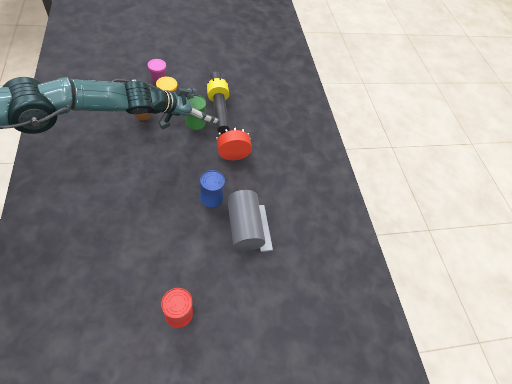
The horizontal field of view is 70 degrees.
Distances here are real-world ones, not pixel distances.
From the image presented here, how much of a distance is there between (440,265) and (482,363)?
0.480 m

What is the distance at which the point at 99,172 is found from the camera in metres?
1.039

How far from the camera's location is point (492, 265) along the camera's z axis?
1.977 m

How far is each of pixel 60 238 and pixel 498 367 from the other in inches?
75.67

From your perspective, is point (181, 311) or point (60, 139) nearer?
point (181, 311)

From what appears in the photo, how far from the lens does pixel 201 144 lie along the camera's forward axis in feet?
3.748

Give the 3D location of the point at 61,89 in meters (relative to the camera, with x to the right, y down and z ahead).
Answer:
(-0.401, -0.212, 0.750)

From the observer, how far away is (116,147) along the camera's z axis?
1.094 metres

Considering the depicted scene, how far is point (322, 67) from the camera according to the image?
8.873ft

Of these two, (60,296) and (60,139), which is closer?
(60,296)

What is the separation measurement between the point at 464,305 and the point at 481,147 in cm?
118.2

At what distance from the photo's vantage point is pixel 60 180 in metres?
1.009

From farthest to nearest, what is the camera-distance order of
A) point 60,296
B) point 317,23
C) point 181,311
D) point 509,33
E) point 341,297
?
point 509,33, point 317,23, point 341,297, point 60,296, point 181,311

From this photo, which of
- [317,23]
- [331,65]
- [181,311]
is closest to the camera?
[181,311]

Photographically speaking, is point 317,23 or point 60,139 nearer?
point 60,139

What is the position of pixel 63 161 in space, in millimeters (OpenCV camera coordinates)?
(-553, -88, 1043)

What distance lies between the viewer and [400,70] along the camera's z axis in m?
2.810

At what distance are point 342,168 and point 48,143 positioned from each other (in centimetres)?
89.6

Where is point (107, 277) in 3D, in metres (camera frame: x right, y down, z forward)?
(-0.361, 0.208, 0.884)

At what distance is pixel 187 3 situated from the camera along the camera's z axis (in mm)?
1541

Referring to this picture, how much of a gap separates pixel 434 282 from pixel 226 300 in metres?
1.414

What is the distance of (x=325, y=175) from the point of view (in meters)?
1.141

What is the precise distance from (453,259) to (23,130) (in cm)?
202.8
